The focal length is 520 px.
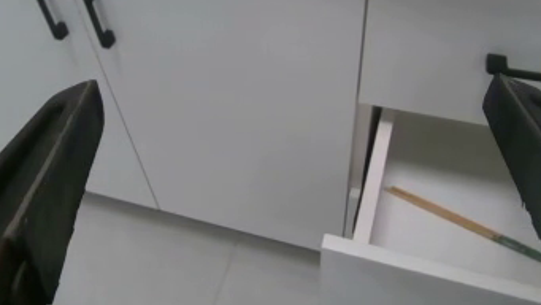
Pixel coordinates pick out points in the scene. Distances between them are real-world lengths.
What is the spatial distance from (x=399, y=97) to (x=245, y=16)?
0.213 m

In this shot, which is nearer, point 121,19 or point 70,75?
point 121,19

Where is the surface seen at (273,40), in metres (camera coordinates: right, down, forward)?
(0.002, -0.137, 0.629)

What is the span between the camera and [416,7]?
538 mm

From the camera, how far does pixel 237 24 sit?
62.6 cm

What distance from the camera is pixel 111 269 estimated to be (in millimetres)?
1113

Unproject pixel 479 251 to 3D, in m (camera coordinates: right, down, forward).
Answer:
(0.285, 0.135, 0.732)

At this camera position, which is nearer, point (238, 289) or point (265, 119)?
point (265, 119)

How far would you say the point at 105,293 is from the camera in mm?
1084

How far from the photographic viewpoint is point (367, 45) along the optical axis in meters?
0.597

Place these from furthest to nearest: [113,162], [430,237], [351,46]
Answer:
[113,162] > [430,237] > [351,46]

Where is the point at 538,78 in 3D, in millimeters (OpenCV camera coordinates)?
(279, -78, 546)

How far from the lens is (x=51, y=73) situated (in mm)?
809

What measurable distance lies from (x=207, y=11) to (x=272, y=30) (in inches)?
3.26

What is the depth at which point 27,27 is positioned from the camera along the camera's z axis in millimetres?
739

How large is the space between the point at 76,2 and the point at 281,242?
661mm

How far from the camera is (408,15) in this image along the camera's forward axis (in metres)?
0.548

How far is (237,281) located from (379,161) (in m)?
0.537

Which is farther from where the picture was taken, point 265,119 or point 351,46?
point 265,119

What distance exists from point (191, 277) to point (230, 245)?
106mm

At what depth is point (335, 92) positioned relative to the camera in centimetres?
67.1

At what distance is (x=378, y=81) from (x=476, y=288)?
0.839 feet

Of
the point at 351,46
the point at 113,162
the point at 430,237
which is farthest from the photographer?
the point at 113,162
